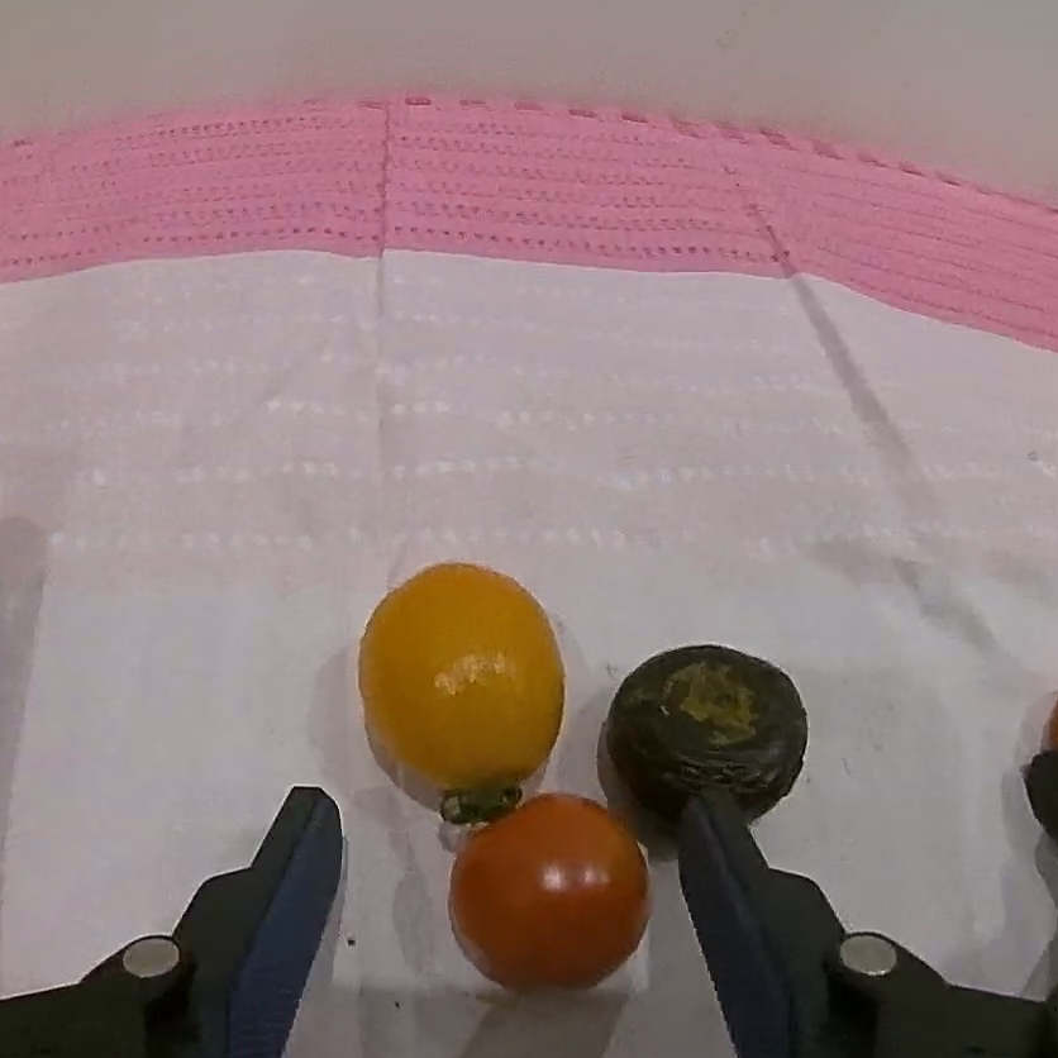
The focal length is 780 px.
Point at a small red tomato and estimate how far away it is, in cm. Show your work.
Pixel: (548, 902)
Opposite edges: (449, 892), (648, 892)
Apparent size = 648 - 449 = 199 px
Real size ≈ 3.0 cm
Distance = focal length × real size / apparent size = 780 × 3.0 / 199 = 11.8 cm
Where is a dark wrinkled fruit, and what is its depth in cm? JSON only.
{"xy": [703, 719], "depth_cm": 13.1}
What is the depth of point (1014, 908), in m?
0.134
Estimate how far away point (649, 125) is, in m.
0.322
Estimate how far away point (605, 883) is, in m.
0.109
